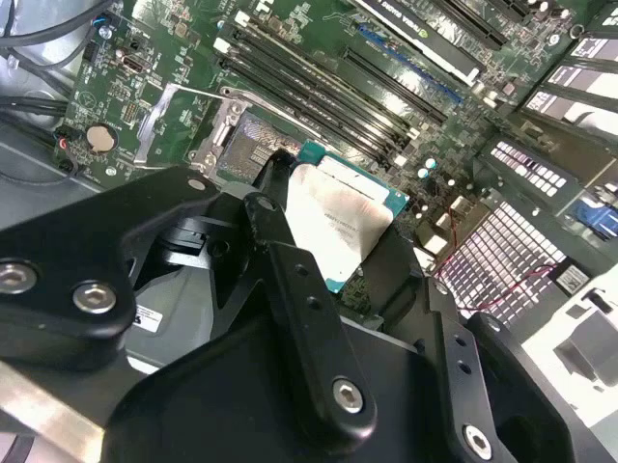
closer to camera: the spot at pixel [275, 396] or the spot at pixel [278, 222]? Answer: The spot at pixel [275, 396] is closest.
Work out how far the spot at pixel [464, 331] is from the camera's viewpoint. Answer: Roughly 10.3 centimeters.
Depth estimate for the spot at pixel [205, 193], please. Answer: About 10.6 centimeters.
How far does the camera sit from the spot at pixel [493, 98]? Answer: Around 22.2 centimeters.
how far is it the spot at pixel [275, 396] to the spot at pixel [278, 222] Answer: The distance is about 5.3 centimeters.
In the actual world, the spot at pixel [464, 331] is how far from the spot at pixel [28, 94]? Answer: Best guess: 34.8 centimeters.
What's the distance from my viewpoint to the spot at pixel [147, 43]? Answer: Close to 26.3 centimeters.
